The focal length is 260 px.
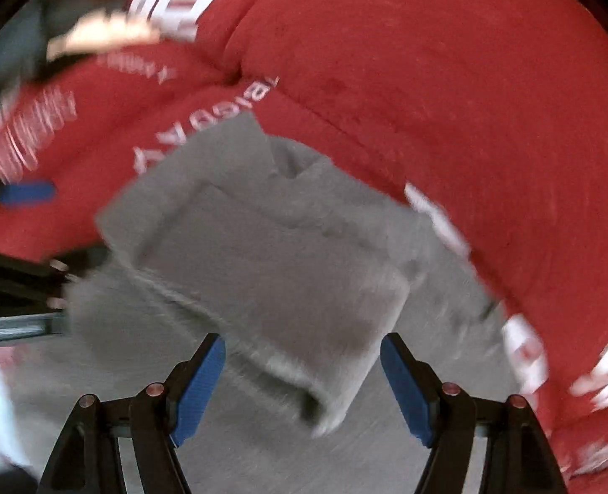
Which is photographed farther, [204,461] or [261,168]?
[261,168]

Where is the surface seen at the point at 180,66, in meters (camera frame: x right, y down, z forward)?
(-0.181, -0.276, 0.283)

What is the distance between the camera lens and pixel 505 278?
0.192 meters

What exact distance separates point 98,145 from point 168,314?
208 millimetres

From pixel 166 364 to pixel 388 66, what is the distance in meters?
0.260

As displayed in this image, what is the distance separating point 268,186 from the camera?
0.633ft

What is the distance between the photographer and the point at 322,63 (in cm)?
19.7

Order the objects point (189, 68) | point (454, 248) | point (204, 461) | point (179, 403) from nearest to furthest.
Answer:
point (179, 403) < point (204, 461) < point (454, 248) < point (189, 68)

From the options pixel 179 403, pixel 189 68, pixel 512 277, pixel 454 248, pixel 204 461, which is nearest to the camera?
pixel 179 403

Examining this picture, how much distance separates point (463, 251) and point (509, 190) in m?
0.092

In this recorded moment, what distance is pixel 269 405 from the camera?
12.7 cm

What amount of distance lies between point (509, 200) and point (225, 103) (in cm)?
29.4

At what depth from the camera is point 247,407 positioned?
0.123 metres

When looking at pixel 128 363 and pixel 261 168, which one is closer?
pixel 128 363

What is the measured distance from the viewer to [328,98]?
22.2 cm

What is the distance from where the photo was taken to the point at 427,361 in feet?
0.547

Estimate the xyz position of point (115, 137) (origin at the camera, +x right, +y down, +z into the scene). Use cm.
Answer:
(-19.4, -11.9, 19.7)

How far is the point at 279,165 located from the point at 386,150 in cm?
9.9

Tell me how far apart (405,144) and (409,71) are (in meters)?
0.066

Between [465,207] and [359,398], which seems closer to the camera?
[359,398]

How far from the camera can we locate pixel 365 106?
0.200 metres

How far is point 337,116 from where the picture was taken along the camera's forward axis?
0.231 metres

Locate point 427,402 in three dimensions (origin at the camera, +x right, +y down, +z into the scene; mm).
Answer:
(38, 46, 61)
